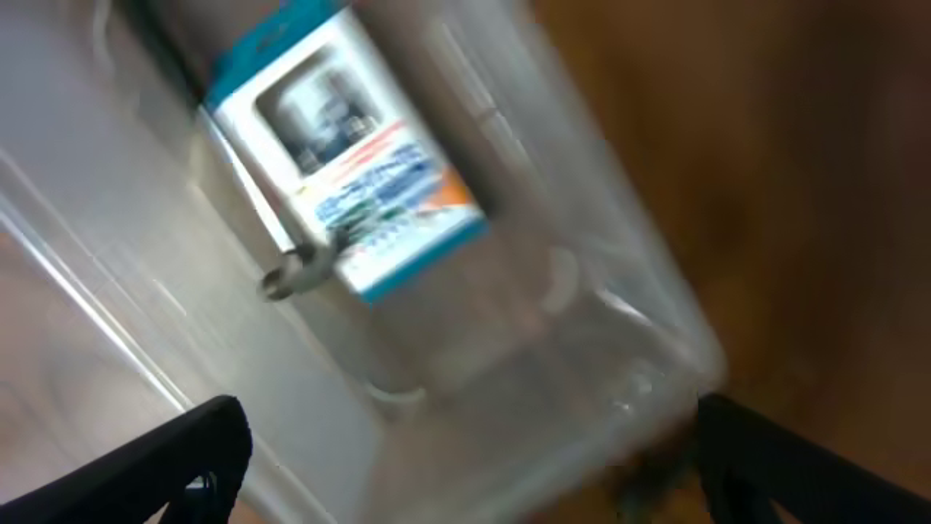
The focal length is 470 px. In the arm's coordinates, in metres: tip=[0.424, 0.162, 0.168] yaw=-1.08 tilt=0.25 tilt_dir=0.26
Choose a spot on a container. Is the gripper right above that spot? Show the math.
Container: at (544, 336)
Where the gripper would land: (445, 262)
Offset right in the image ≈ 0.060 m
Offset up in the image ≈ -0.045 m
Image right, in the arm's axes = (cos(yaw), sin(yaw)) = (cos(-1.08), sin(-1.08)) = (0.471, -0.882)
Image up, in the arm's axes = (-sin(yaw), cos(yaw)) = (0.882, 0.471)
Move = offset right · image right + offset up · image up = 0.060 · (0.471, -0.882) + (-0.045) · (0.882, 0.471) = (-0.011, -0.074) m
Goal = tip + move = (0.424, 0.162) + (-0.011, -0.074) = (0.413, 0.088) m
Distance to move = √((-0.011)² + (-0.074)²) = 0.075 m
Lined up (within 0.02 m)? 0.075 ≥ 0.02, so no
